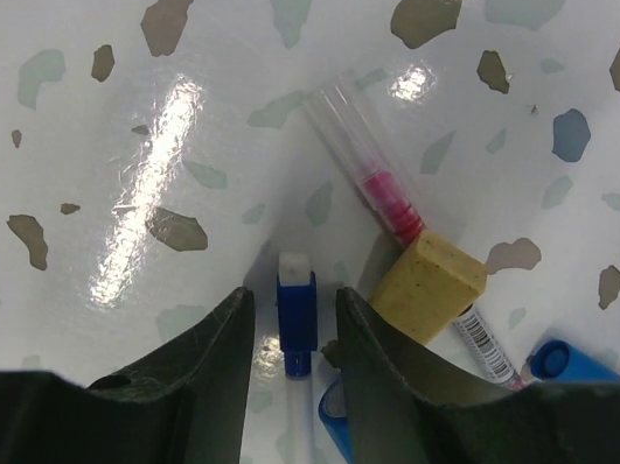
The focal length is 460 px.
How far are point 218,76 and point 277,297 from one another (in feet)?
0.227

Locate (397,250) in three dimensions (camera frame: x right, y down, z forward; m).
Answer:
(0.028, 0.006, 0.149)

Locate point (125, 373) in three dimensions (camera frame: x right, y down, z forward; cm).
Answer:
(-3.2, 2.4, 7.7)

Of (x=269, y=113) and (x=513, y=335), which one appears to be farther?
(x=513, y=335)

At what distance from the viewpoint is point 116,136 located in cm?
13.7

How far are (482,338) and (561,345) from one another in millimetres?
29

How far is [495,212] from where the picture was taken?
5.80 inches

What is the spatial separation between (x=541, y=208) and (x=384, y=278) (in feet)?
0.180

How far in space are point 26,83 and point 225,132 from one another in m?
0.060

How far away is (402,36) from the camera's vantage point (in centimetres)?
13.3

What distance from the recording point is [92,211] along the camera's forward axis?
0.468 feet

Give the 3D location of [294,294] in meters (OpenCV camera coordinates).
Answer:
(-0.005, 0.019, 0.140)

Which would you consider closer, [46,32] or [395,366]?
[395,366]

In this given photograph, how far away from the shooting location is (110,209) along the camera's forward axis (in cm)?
14.3

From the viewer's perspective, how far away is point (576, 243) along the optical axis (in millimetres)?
151

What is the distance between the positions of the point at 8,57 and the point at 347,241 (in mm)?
114

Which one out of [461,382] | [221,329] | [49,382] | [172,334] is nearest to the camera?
[49,382]

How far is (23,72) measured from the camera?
0.431 ft

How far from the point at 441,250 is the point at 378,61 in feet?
0.189

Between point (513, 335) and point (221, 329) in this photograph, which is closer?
point (221, 329)

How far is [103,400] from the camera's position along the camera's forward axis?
4.1cm

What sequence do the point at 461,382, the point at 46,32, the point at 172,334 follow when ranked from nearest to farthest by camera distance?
the point at 461,382 < the point at 46,32 < the point at 172,334

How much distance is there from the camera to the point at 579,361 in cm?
14.9
